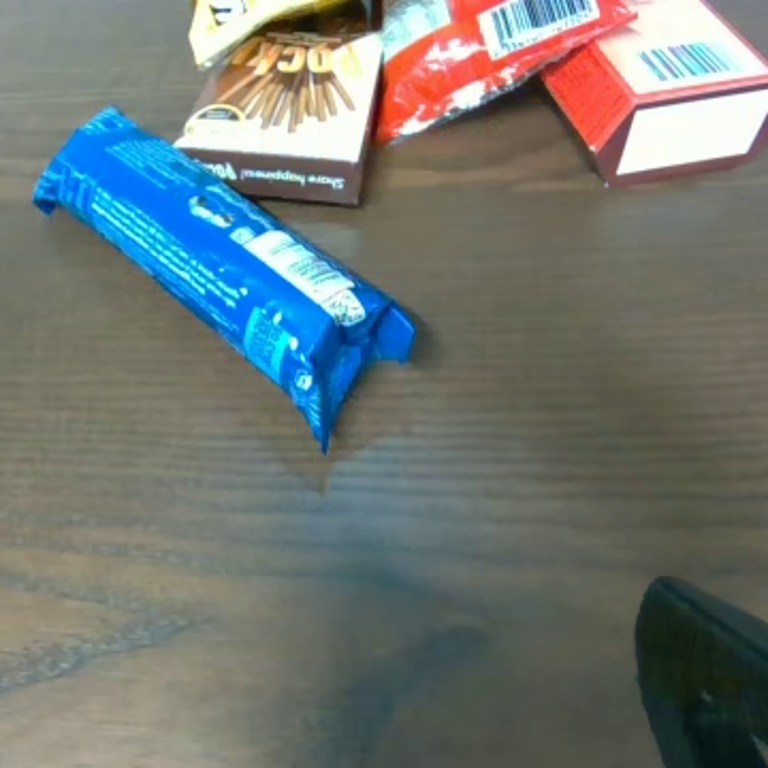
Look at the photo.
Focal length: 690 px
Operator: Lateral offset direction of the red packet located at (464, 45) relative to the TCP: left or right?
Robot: Right.
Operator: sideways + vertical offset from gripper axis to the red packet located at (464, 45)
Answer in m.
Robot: Right by 0.071 m; up by 0.079 m.
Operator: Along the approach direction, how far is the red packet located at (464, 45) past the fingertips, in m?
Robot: 0.250 m.
